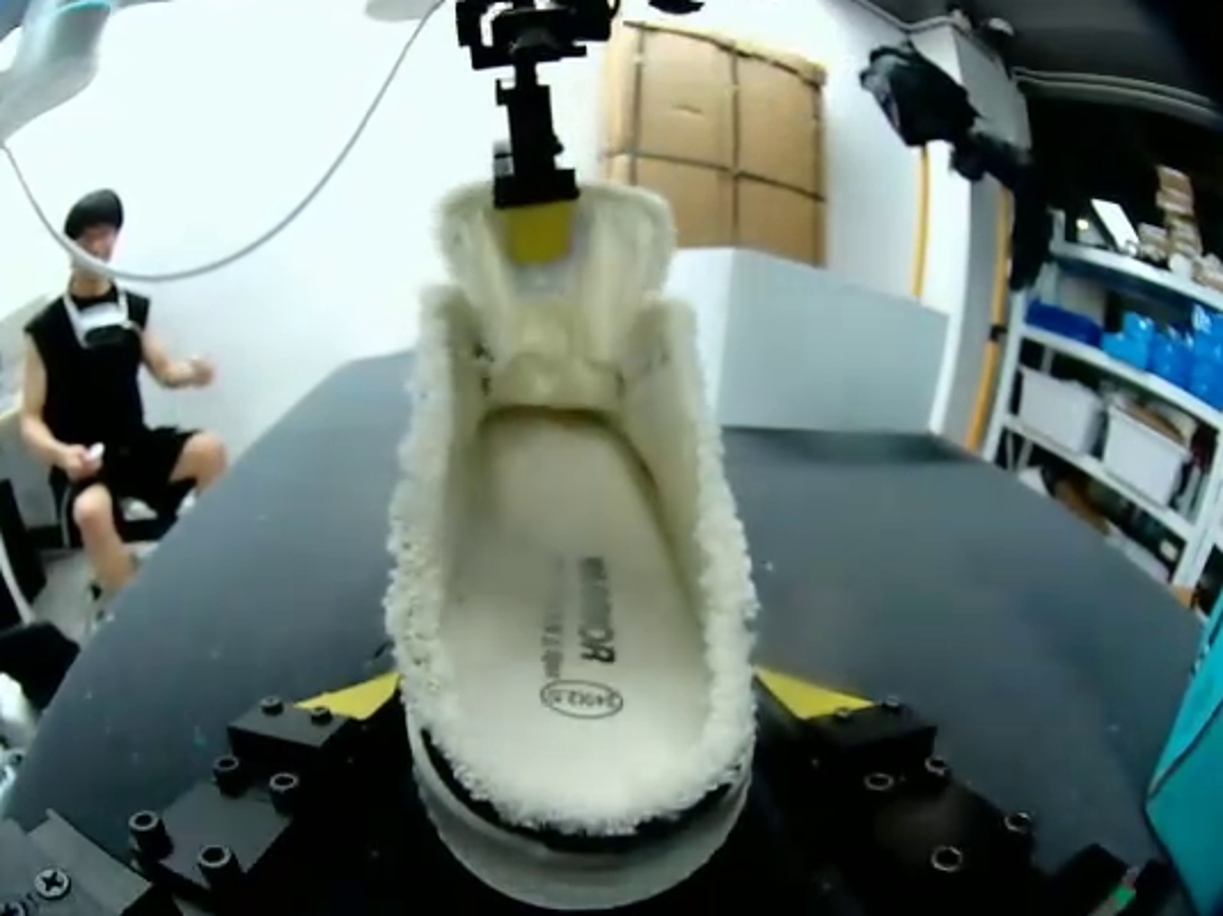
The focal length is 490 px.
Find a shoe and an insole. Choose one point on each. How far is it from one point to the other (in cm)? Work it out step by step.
Shoe: at (628, 674), depth ~ 10.2 cm
Insole: at (527, 658), depth ~ 10.5 cm
Difference in the image plane ~ 2.3 cm
Depth difference = 10.5 - 10.2 = 0.3 cm
Straight-line distance = sqrt(difference in the image plane**2 + depth difference**2) = sqrt(2.3**2 + 0.3**2) = 2.3 cm
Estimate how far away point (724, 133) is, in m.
1.163
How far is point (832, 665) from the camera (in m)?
0.143
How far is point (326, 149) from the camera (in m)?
1.056
